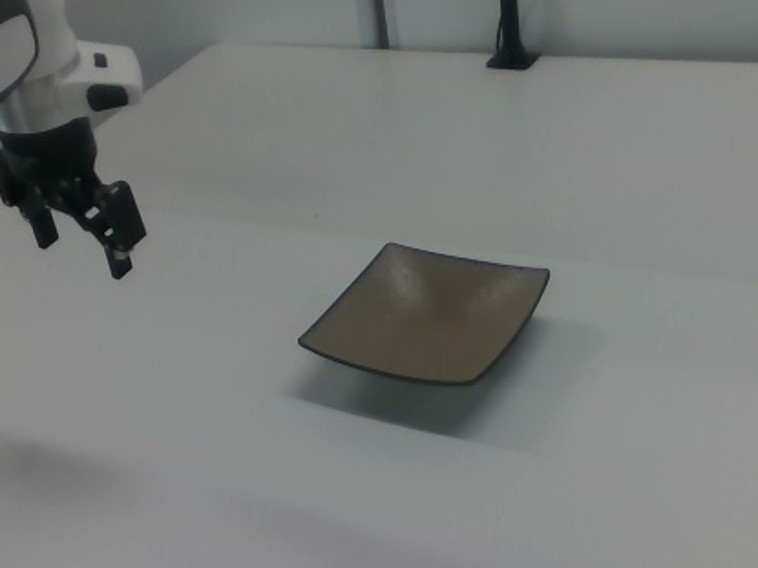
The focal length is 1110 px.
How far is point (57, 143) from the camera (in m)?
0.918
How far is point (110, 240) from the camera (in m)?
0.983
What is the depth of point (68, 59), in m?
0.886
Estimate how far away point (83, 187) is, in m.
0.954
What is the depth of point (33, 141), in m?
0.910
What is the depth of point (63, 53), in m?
0.878
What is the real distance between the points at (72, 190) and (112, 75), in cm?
11.8
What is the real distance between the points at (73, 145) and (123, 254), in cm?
11.7
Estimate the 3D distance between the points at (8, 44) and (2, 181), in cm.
24.4
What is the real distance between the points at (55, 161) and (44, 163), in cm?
0.9
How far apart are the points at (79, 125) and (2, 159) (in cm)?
11.2
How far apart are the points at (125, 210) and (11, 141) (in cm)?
11.0
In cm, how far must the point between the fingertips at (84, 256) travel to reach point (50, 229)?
4.6
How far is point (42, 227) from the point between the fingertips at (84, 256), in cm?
4.9
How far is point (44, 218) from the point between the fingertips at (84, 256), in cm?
5.2
